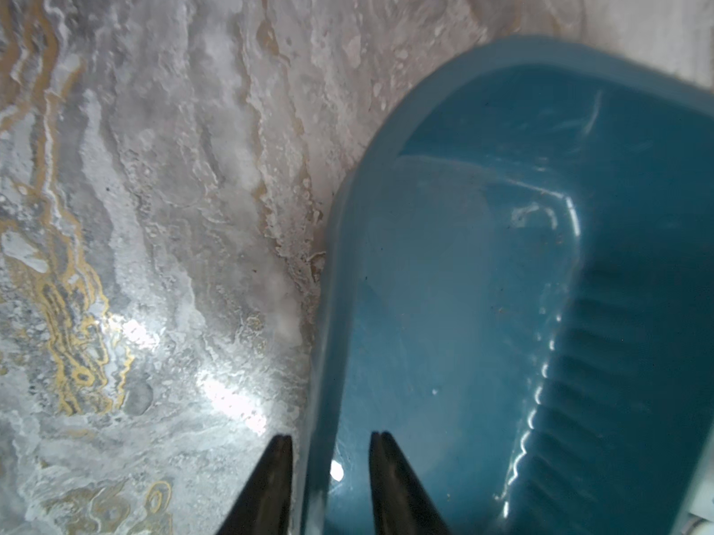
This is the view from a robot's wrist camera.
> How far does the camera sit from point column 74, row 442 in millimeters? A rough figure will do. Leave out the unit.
114
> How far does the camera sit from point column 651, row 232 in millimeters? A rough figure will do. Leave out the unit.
139
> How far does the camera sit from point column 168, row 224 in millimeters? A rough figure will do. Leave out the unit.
111
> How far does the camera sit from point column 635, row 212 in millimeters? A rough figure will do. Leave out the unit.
140
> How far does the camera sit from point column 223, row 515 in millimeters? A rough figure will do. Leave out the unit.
141
